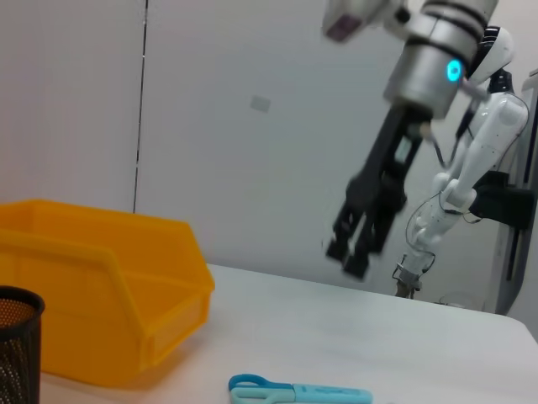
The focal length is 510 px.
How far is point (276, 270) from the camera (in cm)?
82.9
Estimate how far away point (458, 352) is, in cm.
57.3
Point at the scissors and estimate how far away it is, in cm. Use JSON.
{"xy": [294, 391], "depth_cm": 43.0}
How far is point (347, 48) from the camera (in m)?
0.763
